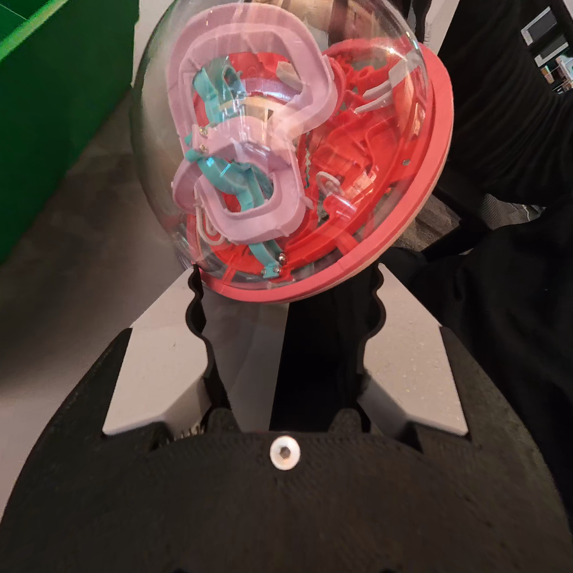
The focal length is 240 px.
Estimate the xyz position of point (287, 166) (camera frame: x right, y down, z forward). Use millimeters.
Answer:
(0, -44, 88)

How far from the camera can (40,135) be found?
0.434 feet

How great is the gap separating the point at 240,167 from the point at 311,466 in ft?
0.313

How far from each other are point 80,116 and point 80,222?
7.1 cm

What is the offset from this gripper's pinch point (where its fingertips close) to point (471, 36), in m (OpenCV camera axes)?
(0.188, -0.239, 0.093)

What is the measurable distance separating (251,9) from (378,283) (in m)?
0.114

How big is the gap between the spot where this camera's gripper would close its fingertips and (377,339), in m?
0.084

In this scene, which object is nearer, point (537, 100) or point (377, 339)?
point (377, 339)

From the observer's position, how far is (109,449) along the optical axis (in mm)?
53

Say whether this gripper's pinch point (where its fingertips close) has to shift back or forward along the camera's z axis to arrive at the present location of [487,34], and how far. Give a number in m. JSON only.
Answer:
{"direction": "forward", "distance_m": 0.090}

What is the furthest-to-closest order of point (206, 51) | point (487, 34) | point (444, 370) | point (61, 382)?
point (487, 34), point (61, 382), point (206, 51), point (444, 370)

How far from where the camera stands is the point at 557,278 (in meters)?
0.217

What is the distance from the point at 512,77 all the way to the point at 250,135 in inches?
14.46

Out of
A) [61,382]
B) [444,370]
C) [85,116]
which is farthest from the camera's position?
[85,116]

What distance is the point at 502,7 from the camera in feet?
0.752

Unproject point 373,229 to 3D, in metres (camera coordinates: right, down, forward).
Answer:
(0.033, -0.022, 0.092)

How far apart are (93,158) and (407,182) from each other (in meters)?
0.234

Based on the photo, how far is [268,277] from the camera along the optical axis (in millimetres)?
106

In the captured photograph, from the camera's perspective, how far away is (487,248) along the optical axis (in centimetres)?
28.0

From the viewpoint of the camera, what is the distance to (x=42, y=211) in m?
0.167

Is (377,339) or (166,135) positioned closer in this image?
(377,339)

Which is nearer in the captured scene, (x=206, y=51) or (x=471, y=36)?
(x=206, y=51)

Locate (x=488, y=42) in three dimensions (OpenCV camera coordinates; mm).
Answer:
(207, -251, 247)

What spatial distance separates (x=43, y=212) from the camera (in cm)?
16.7

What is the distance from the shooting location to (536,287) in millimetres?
225

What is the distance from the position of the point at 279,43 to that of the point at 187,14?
4.1 centimetres

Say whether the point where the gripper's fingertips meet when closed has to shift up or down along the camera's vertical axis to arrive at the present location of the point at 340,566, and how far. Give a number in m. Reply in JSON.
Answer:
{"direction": "down", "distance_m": 0.058}
